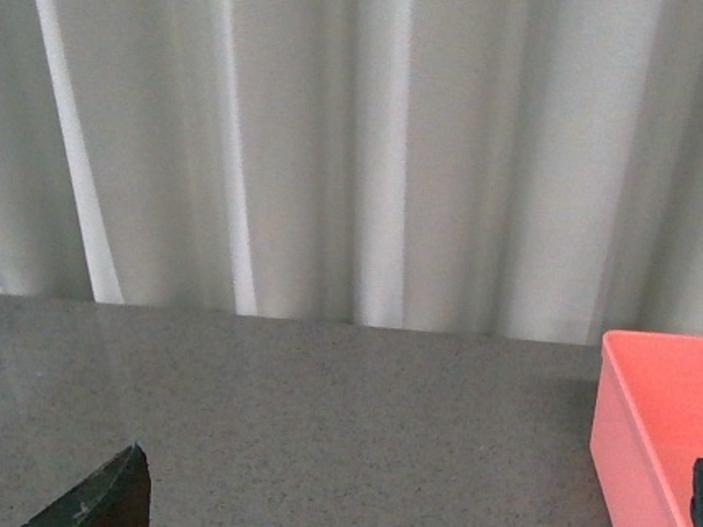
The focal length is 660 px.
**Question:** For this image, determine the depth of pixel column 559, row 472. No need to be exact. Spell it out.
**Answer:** four hundred ninety-nine millimetres

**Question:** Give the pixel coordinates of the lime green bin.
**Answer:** lime green bin not visible

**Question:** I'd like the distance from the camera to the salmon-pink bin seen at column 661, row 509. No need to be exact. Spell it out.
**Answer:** three hundred fifty-two millimetres

